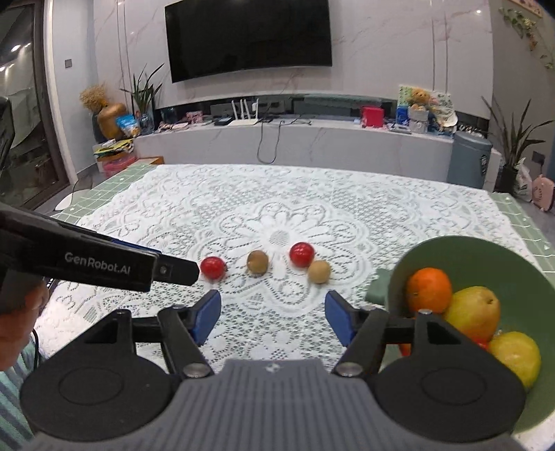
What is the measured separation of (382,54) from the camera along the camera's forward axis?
129.2 centimetres

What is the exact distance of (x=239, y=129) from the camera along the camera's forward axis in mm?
1618

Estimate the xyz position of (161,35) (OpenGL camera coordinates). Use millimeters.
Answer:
(-902, 1601, -1501)

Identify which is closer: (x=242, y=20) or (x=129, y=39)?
(x=242, y=20)

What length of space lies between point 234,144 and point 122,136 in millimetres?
1160

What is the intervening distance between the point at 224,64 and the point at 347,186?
1577 millimetres

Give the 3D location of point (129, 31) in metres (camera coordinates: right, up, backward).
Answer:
(-1.277, 1.788, -1.503)

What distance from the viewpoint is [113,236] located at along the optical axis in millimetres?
403

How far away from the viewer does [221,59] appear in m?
1.508

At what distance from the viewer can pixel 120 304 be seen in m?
0.272

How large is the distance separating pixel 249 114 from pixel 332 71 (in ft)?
2.184

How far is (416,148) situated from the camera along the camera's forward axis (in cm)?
134.6

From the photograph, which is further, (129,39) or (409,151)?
(129,39)

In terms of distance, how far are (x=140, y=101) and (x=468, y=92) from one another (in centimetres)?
256.3

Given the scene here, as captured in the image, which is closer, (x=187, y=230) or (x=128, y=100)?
(x=187, y=230)

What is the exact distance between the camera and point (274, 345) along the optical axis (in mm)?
227

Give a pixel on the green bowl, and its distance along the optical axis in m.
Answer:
(451, 250), 0.210 m

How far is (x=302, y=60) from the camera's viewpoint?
1398mm
